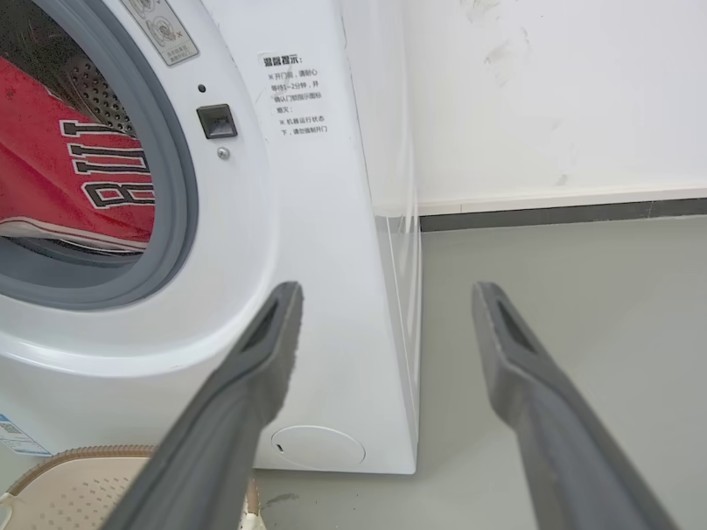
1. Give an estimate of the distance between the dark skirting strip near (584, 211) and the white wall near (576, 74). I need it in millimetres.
298
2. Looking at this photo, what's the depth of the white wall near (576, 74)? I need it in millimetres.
759
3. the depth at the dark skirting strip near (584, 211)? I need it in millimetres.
917
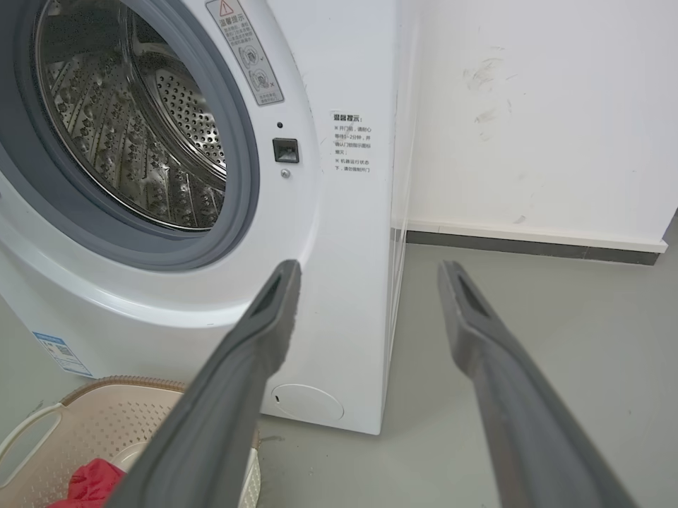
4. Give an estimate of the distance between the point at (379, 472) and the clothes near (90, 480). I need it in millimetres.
404
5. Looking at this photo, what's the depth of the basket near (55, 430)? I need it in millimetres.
489
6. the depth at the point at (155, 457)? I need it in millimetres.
58
